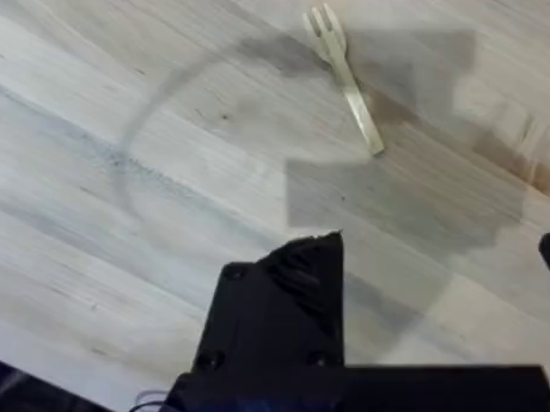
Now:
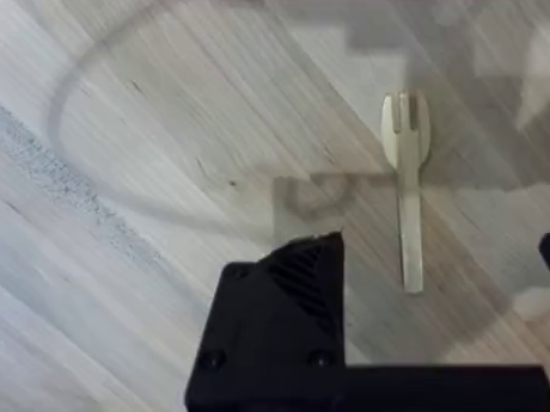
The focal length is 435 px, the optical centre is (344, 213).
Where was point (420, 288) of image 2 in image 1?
[381, 146]
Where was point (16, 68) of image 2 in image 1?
[61, 87]
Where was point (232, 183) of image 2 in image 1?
[224, 117]
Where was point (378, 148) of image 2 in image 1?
[312, 54]
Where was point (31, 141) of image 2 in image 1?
[84, 136]
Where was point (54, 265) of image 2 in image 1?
[122, 225]
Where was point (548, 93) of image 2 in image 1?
out of view
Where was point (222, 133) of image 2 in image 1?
[205, 82]
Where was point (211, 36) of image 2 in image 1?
[176, 18]
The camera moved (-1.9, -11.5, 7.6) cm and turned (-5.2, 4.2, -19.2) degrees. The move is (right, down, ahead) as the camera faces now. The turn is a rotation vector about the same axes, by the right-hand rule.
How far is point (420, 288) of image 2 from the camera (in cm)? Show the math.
Same point in image 1: (381, 146)
Lens distortion: small
Without the rotation = (381, 146) rotated by (5.2, -4.2, 19.2) degrees = (377, 117)
Shift in y = 117 - 288 = -171 px
Pixels from centre = 117 - 213 = -96 px
Depth = (focal length · move down - pixels from centre · move ahead) / shift = (435 · (-11.5) - (-96) · 7.6) / (-171) = (-5002.5 - (-729.6)) / (-171) = -4272.9 / (-171) = 25.0 cm
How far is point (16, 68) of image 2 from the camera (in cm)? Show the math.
Same point in image 1: (61, 87)
Lens distortion: small
Without the rotation = (61, 87) rotated by (5.2, -4.2, 19.2) degrees = (71, -65)
Shift in y = -65 - 68 = -133 px
Pixels from centre = -65 - 213 = -278 px
Depth = (focal length · move down - pixels from centre · move ahead) / shift = (435 · (-11.5) - (-278) · 7.6) / (-133) = (-5002.5 - (-2112.8)) / (-133) = -2889.7 / (-133) = 21.7 cm
